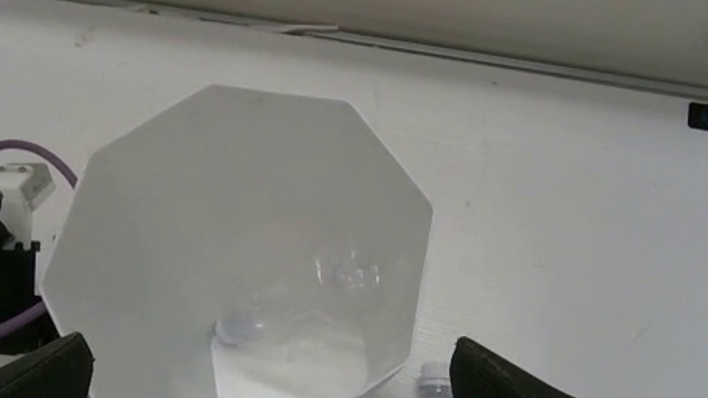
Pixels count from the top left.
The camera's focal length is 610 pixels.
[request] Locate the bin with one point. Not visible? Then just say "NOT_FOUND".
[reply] <146, 256>
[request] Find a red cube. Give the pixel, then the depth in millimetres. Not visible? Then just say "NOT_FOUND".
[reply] NOT_FOUND
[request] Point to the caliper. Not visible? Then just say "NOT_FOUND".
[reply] NOT_FOUND
